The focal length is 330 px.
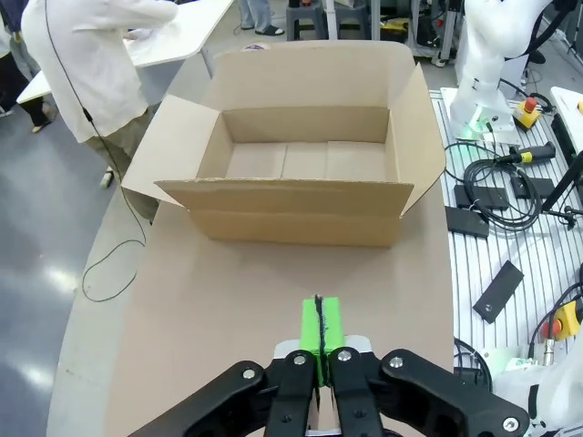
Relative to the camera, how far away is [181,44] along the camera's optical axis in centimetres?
108.7

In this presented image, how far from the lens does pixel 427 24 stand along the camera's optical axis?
215.5 centimetres

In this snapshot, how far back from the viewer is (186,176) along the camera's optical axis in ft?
1.850

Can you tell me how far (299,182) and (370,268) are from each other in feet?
0.800

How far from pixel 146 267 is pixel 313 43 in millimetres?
816

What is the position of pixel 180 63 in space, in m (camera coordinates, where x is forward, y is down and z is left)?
(2.592, -1.420, 0.977)

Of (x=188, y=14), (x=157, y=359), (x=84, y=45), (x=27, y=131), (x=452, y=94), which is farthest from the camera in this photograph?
(x=27, y=131)

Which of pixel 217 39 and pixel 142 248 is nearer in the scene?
pixel 142 248

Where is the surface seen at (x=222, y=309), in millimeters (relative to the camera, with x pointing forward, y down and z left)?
(556, 151, 119)

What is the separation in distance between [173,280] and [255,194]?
0.920 ft

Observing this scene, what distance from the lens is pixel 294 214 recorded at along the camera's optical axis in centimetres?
48.6

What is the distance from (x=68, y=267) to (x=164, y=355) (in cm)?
161.8

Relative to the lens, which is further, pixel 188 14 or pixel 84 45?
pixel 188 14

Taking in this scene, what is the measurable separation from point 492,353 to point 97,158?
2.525 meters

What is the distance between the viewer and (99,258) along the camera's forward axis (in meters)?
1.682

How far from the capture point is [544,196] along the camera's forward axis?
28.43 inches

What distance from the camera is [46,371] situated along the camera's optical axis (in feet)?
4.454

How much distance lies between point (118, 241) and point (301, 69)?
1.574 metres

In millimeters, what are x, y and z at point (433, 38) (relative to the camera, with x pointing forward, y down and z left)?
(2245, -1515, -1171)

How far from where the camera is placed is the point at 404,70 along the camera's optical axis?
0.822 meters

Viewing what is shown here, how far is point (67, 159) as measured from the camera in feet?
7.174

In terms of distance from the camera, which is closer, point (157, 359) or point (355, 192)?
point (355, 192)

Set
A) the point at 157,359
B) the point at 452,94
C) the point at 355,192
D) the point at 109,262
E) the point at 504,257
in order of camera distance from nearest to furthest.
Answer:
the point at 355,192 → the point at 157,359 → the point at 504,257 → the point at 452,94 → the point at 109,262
